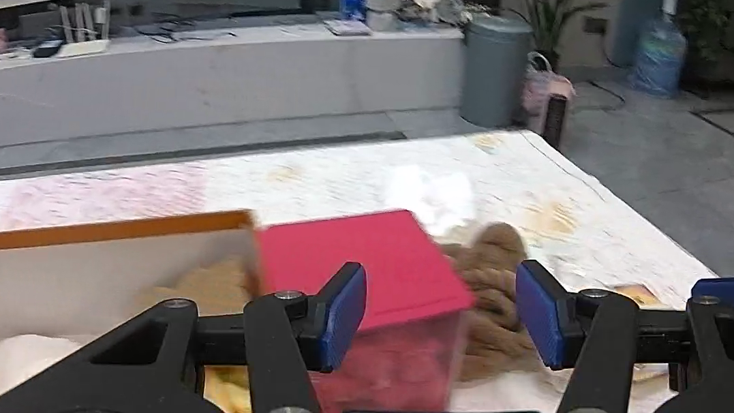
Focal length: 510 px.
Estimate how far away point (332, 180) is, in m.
0.620
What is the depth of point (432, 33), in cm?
186.1
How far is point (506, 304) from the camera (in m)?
0.370
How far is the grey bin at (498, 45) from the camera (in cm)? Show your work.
Real size ≈ 21.7 cm
Edge pixels: (464, 69), (524, 74)
Apparent size = √((524 - 464)² + (74 - 69)²) = 60 px
Distance from the camera = focal length · real size / apparent size = 510 · 21.7 / 60 = 184.4 cm
